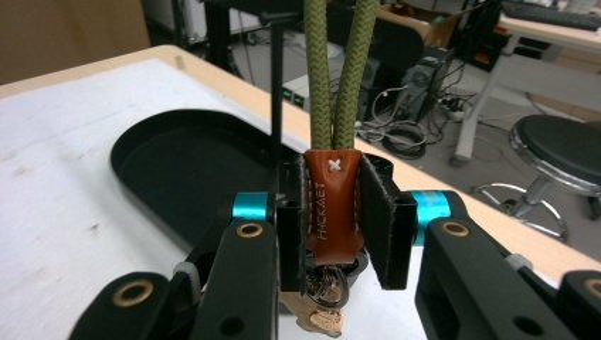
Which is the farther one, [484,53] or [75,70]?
[484,53]

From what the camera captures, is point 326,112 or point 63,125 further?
point 63,125

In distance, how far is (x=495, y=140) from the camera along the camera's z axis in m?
1.65

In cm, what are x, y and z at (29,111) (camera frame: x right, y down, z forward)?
(-35.7, -7.9, 40.3)

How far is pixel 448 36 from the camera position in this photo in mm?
2290

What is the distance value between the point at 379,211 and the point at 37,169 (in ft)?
1.30

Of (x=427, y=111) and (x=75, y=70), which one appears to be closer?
(x=75, y=70)

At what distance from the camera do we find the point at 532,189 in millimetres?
969

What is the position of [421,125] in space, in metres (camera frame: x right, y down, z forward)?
(0.675, -0.251, 1.694)

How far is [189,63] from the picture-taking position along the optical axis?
0.59 metres

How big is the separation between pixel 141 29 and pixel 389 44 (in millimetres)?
1927

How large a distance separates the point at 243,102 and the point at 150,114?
141mm

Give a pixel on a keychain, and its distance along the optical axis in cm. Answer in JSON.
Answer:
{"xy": [329, 206], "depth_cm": 8.6}

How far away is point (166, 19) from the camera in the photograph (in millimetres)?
1953

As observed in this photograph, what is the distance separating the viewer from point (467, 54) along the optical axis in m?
2.38

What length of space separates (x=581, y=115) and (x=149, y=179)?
7.763 ft

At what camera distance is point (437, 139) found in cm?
160.3

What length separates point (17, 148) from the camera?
0.35 metres
